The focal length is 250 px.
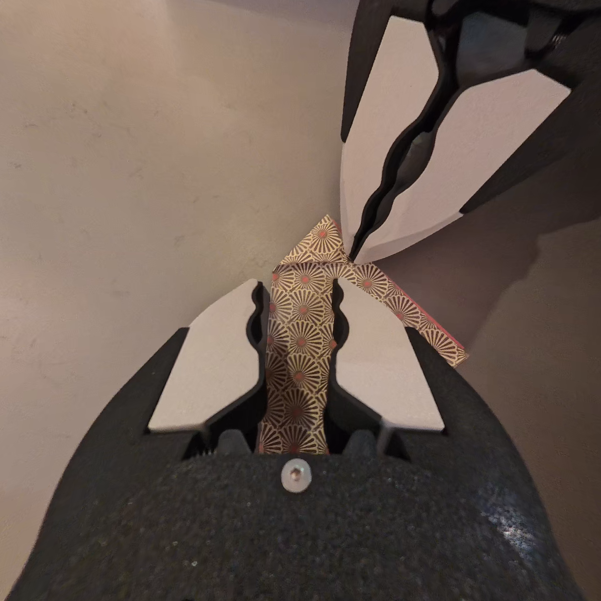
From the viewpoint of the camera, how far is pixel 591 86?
69 millimetres

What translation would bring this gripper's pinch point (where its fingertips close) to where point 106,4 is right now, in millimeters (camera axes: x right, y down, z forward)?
(-147, -216, 49)

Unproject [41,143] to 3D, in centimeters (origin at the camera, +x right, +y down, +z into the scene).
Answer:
(-17.4, -10.5, 16.9)

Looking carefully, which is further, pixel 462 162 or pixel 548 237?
pixel 548 237

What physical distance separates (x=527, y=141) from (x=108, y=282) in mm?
203

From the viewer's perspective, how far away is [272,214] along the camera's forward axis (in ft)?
0.513

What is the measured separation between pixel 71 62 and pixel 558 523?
0.406 meters

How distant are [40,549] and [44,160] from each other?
22.2cm

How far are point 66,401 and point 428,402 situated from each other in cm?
17.8

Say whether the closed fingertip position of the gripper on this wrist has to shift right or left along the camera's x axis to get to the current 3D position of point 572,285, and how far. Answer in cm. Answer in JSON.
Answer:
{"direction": "right", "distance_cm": 15.6}

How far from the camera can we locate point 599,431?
0.128 metres

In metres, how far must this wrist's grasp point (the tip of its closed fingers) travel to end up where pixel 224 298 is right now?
0.048

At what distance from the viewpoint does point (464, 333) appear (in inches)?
5.49

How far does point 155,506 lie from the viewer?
4.5cm

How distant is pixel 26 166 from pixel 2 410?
0.498ft

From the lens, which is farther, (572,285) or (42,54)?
(42,54)

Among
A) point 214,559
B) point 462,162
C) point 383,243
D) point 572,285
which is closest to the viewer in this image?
point 214,559

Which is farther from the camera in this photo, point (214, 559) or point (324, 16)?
point (324, 16)

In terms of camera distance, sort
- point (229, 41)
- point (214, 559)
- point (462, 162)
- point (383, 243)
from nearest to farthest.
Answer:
1. point (214, 559)
2. point (462, 162)
3. point (383, 243)
4. point (229, 41)

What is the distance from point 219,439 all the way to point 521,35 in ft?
0.496

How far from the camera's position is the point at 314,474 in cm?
4.9

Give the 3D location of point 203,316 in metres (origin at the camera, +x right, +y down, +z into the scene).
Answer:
(-0.037, 0.006, 0.098)

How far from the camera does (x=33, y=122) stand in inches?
6.80

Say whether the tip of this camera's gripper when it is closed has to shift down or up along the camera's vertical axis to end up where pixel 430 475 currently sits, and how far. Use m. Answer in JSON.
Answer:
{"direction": "down", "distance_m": 0.044}

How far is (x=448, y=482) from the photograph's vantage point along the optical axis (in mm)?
51

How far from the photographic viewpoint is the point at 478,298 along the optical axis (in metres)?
0.143

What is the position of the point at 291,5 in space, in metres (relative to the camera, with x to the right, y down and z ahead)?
(-0.007, -0.220, 0.188)
